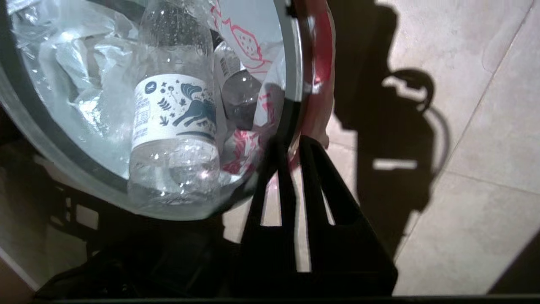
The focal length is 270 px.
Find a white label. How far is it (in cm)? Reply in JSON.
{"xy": [175, 106], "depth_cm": 19.3}
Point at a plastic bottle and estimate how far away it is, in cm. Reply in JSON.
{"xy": [173, 186], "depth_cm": 21.1}
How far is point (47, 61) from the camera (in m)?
0.211
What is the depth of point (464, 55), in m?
0.365
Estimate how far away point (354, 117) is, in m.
0.439
